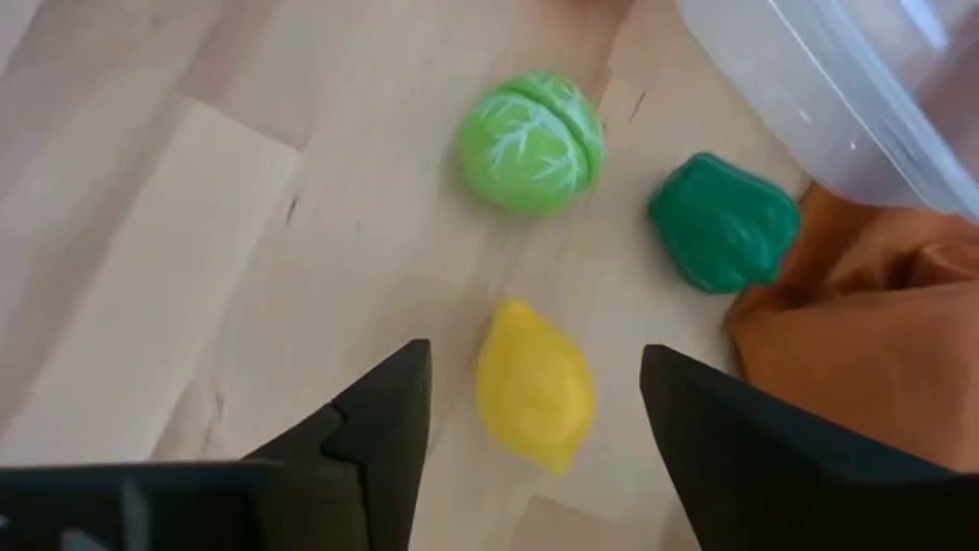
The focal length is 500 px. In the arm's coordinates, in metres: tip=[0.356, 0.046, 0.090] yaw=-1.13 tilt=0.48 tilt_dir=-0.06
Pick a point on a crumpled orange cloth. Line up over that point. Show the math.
Crumpled orange cloth: at (857, 360)
Where the gripper would land: (457, 340)
Error right in the image ~ 0.148 m
Error up in the image ~ -0.008 m
Image right, in the arm's axes = (cos(yaw), sin(yaw)) = (cos(-1.13), sin(-1.13)) = (0.427, -0.904)
Image up, in the arm's axes = (-sin(yaw), cos(yaw)) = (0.904, 0.427)
Move = error right * image right + error up * image up = 0.148 * (0.427, -0.904) + (-0.008) * (0.904, 0.427) = (0.056, -0.137) m
New position = tip + move = (0.356, 0.046) + (0.056, -0.137) = (0.412, -0.091) m
Length of the move = sqrt(0.056**2 + (-0.137)**2) = 0.148 m
Lined up before moving (within 0.02 m)? 0.148 >= 0.02, so no
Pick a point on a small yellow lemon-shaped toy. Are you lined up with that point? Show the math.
Small yellow lemon-shaped toy: at (534, 384)
Where the gripper would land: (457, 340)
Error right in the image ~ 0.019 m
Error up in the image ~ -0.013 m
Image right, in the arm's axes = (cos(yaw), sin(yaw)) = (cos(-1.13), sin(-1.13)) = (0.427, -0.904)
Image up, in the arm's axes = (-sin(yaw), cos(yaw)) = (0.904, 0.427)
Move = error right * image right + error up * image up = 0.019 * (0.427, -0.904) + (-0.013) * (0.904, 0.427) = (-0.004, -0.023) m
New position = tip + move = (0.356, 0.046) + (-0.004, -0.023) = (0.352, 0.023) m
Length of the move = sqrt((-0.004)**2 + (-0.023)**2) = 0.023 m
Lined up (within 0.02 m)? 0.023 >= 0.02, so no
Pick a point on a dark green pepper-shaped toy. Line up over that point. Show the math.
Dark green pepper-shaped toy: at (722, 222)
Where the gripper would land: (457, 340)
Error right in the image ~ 0.094 m
Error up in the image ~ 0.044 m
Image right, in the arm's axes = (cos(yaw), sin(yaw)) = (cos(-1.13), sin(-1.13)) = (0.427, -0.904)
Image up, in the arm's axes = (-sin(yaw), cos(yaw)) = (0.904, 0.427)
Move = error right * image right + error up * image up = 0.094 * (0.427, -0.904) + 0.044 * (0.904, 0.427) = (0.080, -0.066) m
New position = tip + move = (0.356, 0.046) + (0.080, -0.066) = (0.436, -0.020) m
Length of the move = sqrt(0.080**2 + (-0.066)**2) = 0.104 m
Lined up before moving (within 0.02 m)? 0.104 >= 0.02, so no
